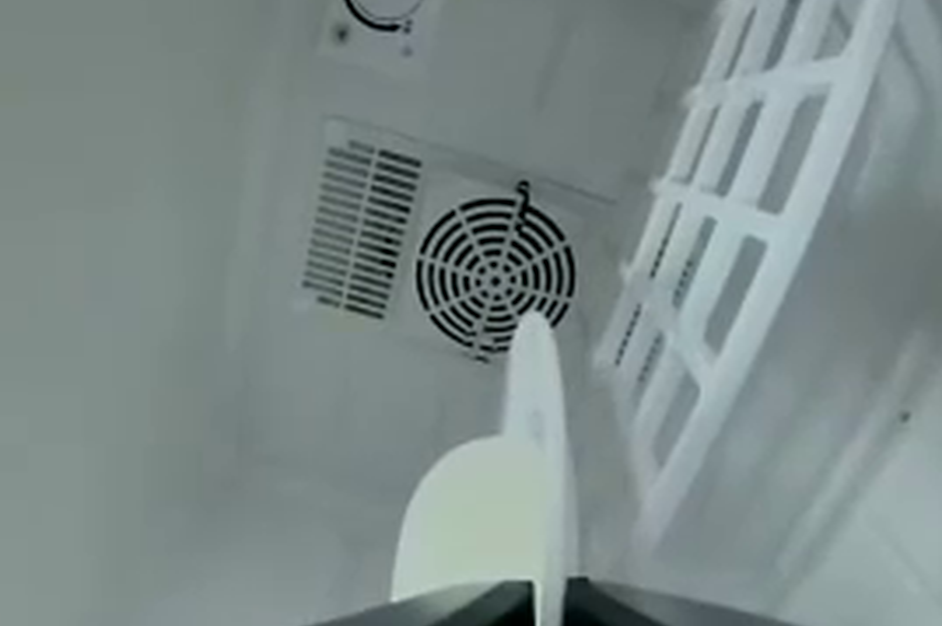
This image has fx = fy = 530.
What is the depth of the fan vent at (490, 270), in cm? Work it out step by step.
Physical span ≈ 8.2 cm
Opposite edges: (424, 311), (562, 228)
Apparent span = √((562 - 424)² + (311 - 228)²) = 161 px
Distance from the camera = focal length · physical span / apparent span = 530 · 8.2 / 161 = 27.0 cm
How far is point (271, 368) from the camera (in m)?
0.279
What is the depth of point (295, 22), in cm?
21.7
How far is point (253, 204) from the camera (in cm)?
24.7
